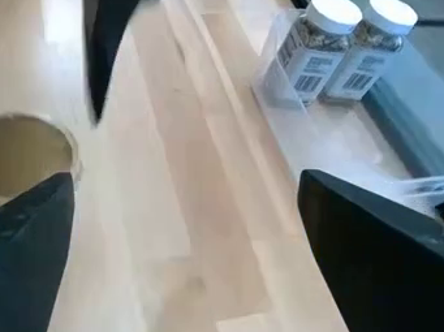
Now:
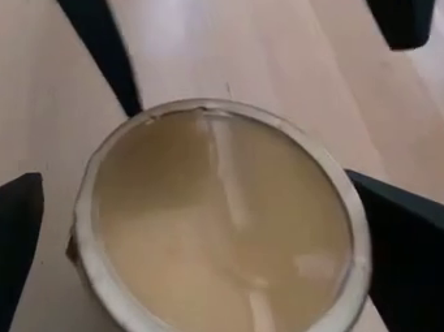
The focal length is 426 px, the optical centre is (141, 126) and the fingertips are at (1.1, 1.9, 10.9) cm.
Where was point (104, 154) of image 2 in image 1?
out of view
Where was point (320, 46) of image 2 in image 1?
[137, 77]
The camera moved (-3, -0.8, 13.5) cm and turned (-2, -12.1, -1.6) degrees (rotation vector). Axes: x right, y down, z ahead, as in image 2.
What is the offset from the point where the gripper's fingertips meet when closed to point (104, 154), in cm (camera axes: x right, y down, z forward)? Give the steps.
Match in image 1: out of view, so can't triangulate
Depth ~ 9.1 cm
Right of the camera = (x - centre x) * depth / focal length = (104 - 141) * 9.1 / 426 = -0.8 cm
Down from the camera = (y - centre y) * depth / focal length = (154 - 126) * 9.1 / 426 = 0.6 cm
Offset = (right, down, depth) - fingertips = (-0.8, 0.6, 9.1) - (1.1, 1.9, 10.9) = (-1.9, -1.3, -1.8) cm
If I closed now, would that point be between the fingertips? no
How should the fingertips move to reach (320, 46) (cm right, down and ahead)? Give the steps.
Match in image 1: (137, 77)
Lens distortion: small
With the camera's turn undone = (137, 77) rotated by (2, 12.1, 1.6) degrees = (230, 62)
Parallax in x = 230 - 320 = -90 px
Pixels from centre = 230 - 141 = 89 px
Depth = (focal length * move right - pixels from centre * move ahead) / parallax = (426 * (-3) - 89 * 13.5) / (-90) = (-1278 - 1201.5) / (-90) = -2479.5 / (-90) = 27.6 cm
Right of the camera = (x - centre x) * depth / focal length = (320 - 141) * 27.6 / 426 = 11.6 cm
Down from the camera = (y - centre y) * depth / focal length = (46 - 126) * 27.6 / 426 = -5.2 cm
Offset = (right, down, depth) - fingertips = (11.6, -5.2, 27.6) - (1.1, 1.9, 10.9) = (10.5, -7.1, 16.7) cm
If I closed now, would that point be between the fingertips? no
